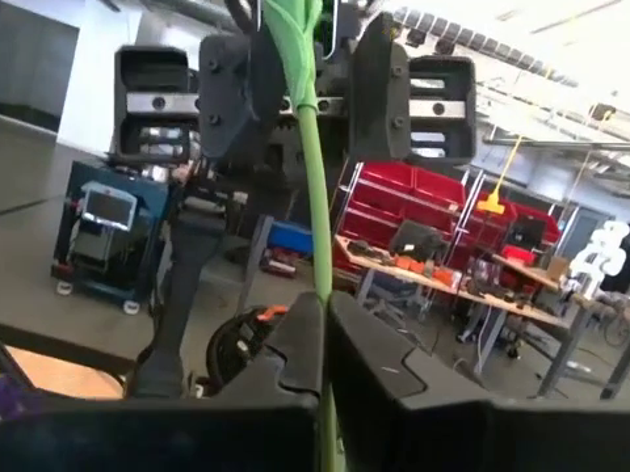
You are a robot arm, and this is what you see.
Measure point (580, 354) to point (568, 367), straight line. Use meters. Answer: Roughly 0.496 m in a straight line.
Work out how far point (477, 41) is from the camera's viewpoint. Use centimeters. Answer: About 441.8 cm.
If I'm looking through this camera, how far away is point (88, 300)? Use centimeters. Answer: The camera is 265.2 cm from point (88, 300).
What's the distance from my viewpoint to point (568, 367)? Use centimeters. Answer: I'd say 354.5 cm.
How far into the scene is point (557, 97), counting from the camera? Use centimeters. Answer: Looks like 483.1 cm.
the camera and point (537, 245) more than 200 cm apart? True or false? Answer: true
